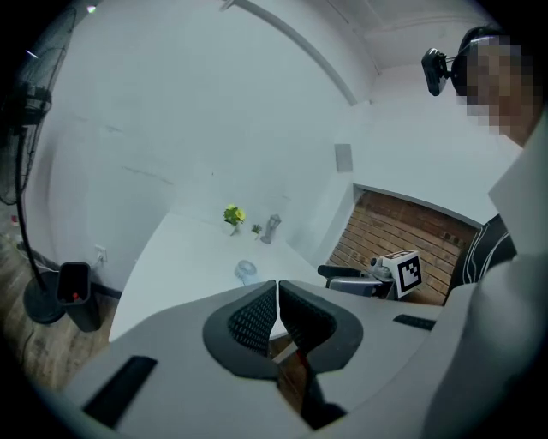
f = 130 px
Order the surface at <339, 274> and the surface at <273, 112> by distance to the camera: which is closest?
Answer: The surface at <339, 274>.
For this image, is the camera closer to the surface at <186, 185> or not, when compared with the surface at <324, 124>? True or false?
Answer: True.
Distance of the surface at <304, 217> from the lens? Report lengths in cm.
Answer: 97.0 cm.
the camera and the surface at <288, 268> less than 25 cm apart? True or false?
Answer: False.
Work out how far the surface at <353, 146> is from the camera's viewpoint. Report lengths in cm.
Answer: 77.7 cm.
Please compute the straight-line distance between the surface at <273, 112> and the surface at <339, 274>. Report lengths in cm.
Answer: 79.7 cm.
